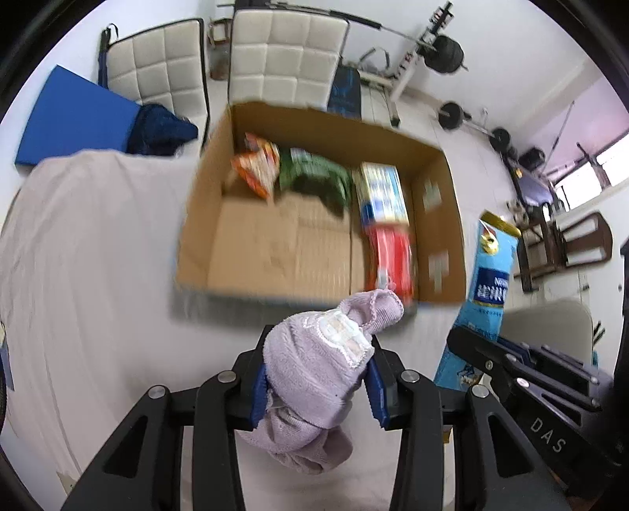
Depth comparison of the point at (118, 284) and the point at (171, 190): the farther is the point at (171, 190).
